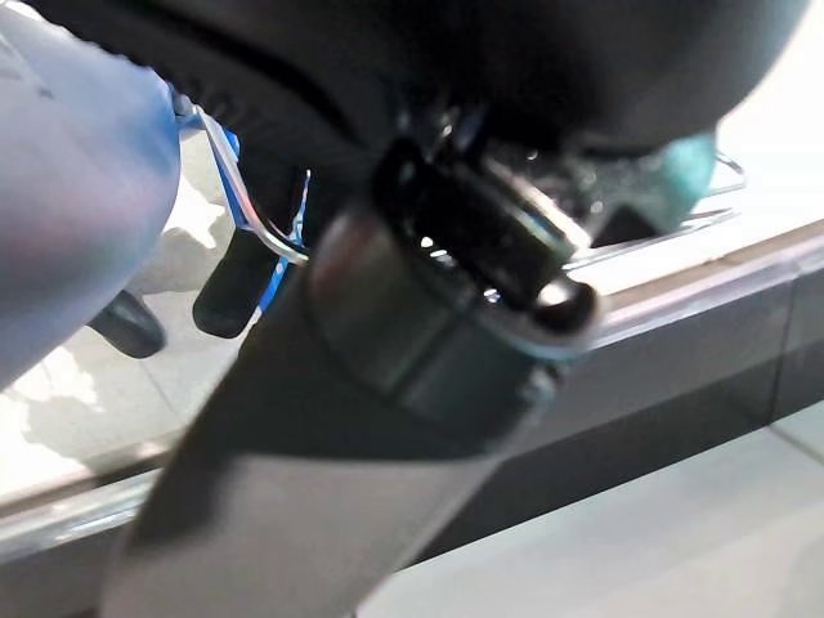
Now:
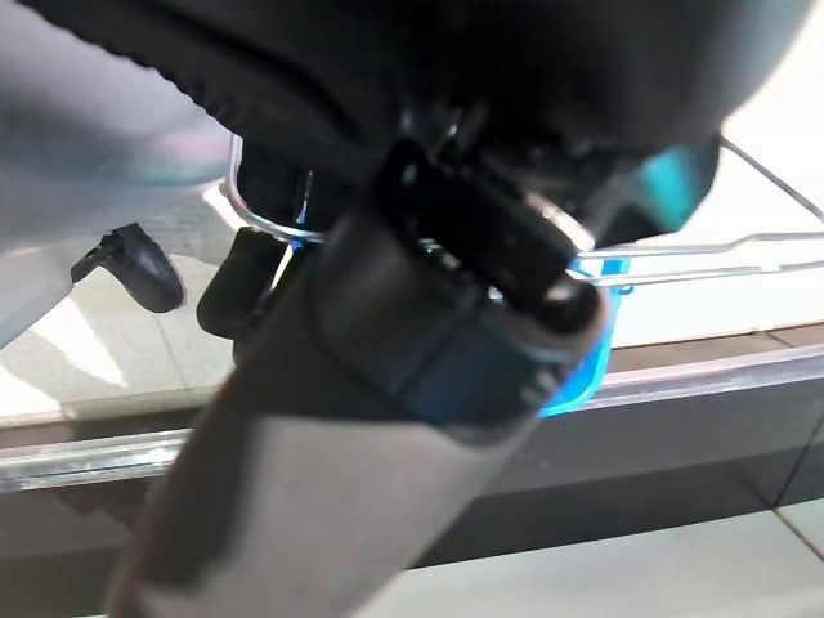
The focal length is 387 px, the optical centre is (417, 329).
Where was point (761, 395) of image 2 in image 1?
[721, 315]
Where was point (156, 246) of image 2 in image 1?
[129, 295]
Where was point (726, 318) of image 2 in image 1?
[676, 254]
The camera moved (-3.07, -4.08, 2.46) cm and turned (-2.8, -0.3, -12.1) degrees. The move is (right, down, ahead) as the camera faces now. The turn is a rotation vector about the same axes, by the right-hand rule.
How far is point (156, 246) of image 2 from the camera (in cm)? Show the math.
In image 1: (129, 295)
Lens distortion: small
Without the rotation = (129, 295) rotated by (2.8, 0.3, 12.1) degrees = (145, 216)
Parallax in y = 216 - 246 = -30 px
Pixels from centre = 216 - 329 = -113 px
Depth = (focal length * move down - pixels from centre * move ahead) / parallax = (387 * (-4.08) - (-113) * 2.46) / (-30) = (-1578.96 - (-277.98)) / (-30) = -1300.98 / (-30) = 43.4 cm
